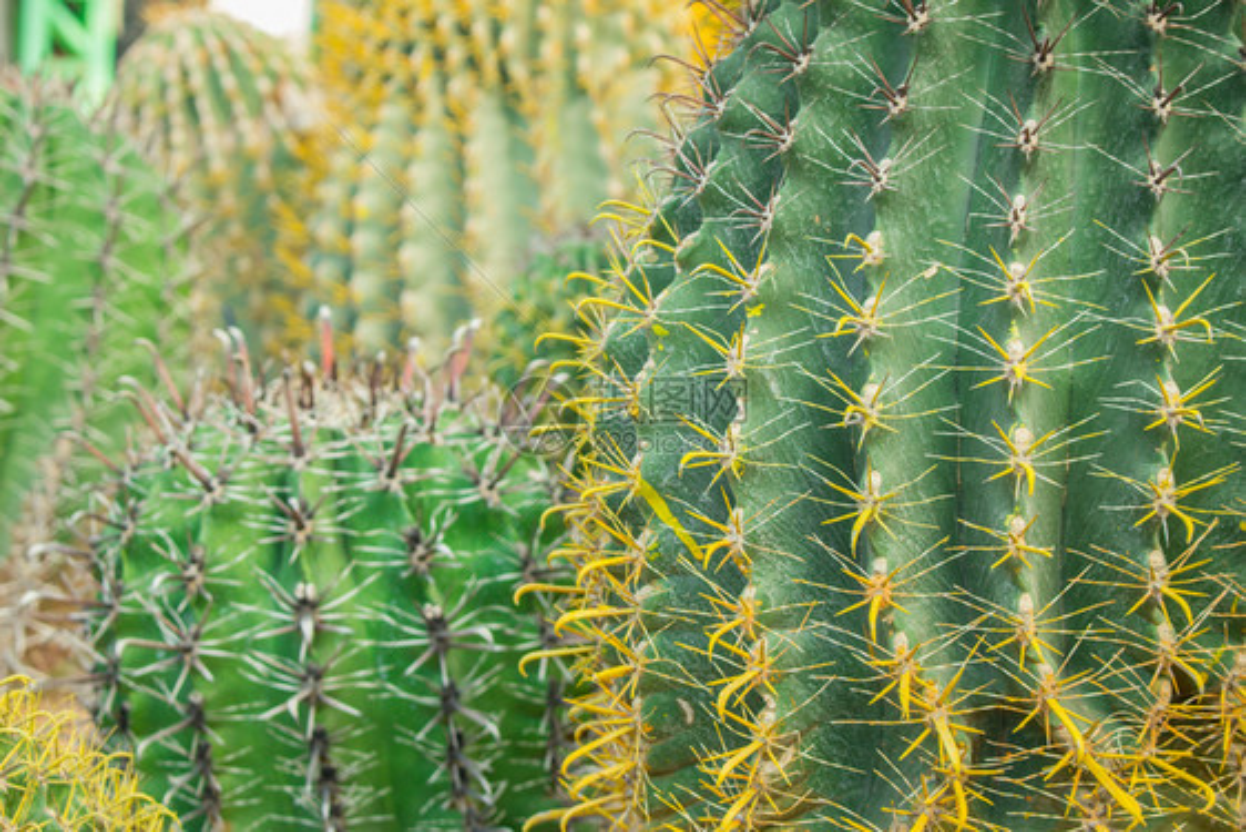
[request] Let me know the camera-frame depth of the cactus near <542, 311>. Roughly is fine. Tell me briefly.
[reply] About 1.3 metres.
